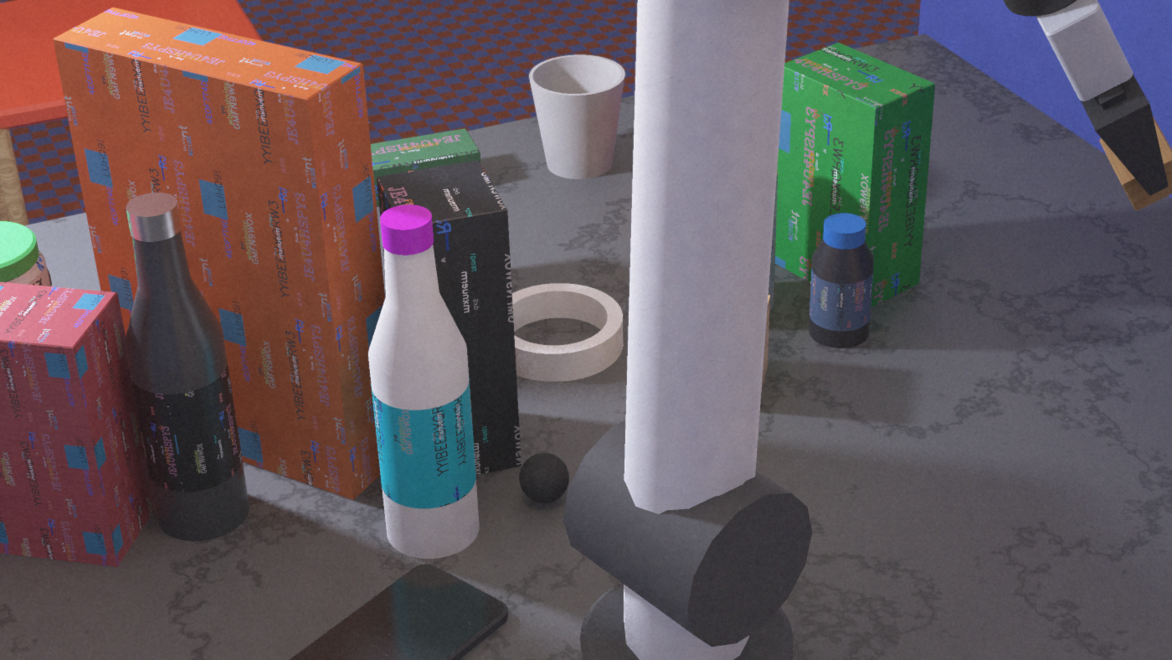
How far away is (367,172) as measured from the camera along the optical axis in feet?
3.839

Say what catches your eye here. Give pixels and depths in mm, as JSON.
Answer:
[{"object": "bottle", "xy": [182, 384], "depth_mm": 1156}, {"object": "ball", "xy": [544, 477], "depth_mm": 1225}]

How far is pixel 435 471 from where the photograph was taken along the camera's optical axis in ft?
3.819

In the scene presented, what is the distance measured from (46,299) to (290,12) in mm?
3066

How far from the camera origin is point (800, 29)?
3.986 meters

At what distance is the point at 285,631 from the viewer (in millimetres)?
1144

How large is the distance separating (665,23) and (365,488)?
1.647 ft

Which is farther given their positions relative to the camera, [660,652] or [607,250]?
[607,250]

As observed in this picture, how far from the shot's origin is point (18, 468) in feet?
3.842

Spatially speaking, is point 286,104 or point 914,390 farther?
point 914,390

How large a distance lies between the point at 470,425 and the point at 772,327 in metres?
0.329

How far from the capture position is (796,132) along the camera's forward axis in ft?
4.662

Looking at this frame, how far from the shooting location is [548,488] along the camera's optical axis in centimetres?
122.6

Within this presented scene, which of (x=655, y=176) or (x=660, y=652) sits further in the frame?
(x=660, y=652)

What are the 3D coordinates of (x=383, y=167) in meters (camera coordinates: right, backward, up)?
(-0.169, -1.579, 0.136)

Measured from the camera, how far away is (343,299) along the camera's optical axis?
118.2cm

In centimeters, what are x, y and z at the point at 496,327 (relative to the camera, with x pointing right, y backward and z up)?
(-5.7, -121.6, 0.1)

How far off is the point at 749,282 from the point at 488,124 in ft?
9.014
